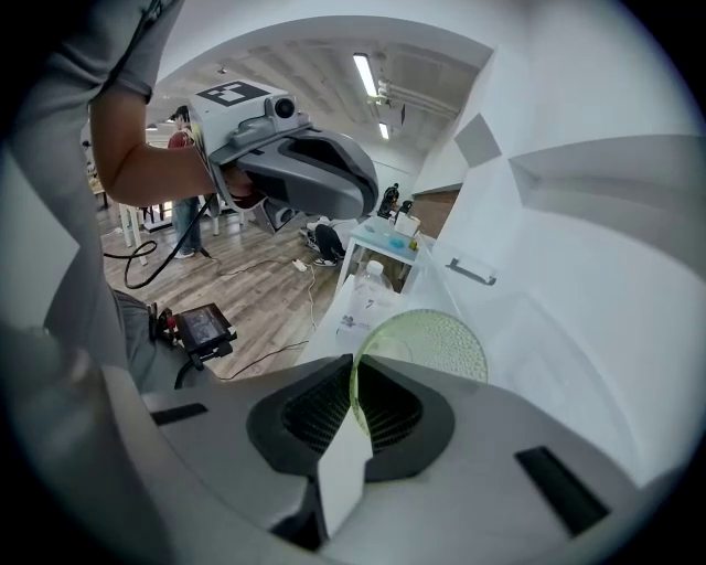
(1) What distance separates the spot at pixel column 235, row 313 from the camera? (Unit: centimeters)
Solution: 119.1 centimeters
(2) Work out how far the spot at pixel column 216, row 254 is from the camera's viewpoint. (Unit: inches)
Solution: 67.4 inches
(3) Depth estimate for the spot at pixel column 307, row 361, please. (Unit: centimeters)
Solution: 34.3 centimeters
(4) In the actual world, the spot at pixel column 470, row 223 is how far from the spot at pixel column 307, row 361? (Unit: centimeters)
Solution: 81.6 centimeters
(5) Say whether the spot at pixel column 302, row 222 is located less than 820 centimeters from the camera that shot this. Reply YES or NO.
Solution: YES
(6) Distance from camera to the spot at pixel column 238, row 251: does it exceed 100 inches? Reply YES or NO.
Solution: NO
